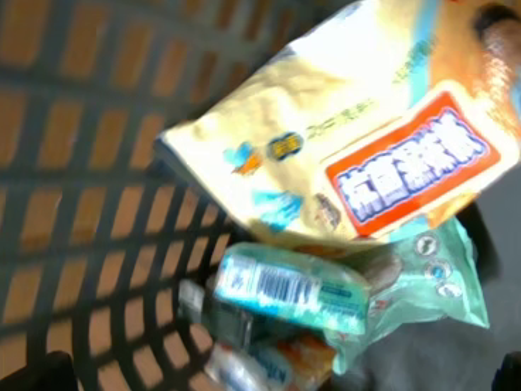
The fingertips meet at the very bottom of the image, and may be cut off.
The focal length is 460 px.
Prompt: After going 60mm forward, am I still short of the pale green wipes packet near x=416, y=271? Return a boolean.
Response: true

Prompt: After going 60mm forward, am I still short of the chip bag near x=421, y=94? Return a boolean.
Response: true

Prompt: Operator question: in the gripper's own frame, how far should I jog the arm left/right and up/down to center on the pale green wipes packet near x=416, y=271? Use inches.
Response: Move the gripper 2.9in to the right and 2.6in down.

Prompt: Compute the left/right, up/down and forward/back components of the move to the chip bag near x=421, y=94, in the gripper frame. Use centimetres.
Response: The TCP reaches the chip bag near x=421, y=94 after a tool-frame translation of 6.7cm to the right, 2.9cm up and 15.0cm forward.

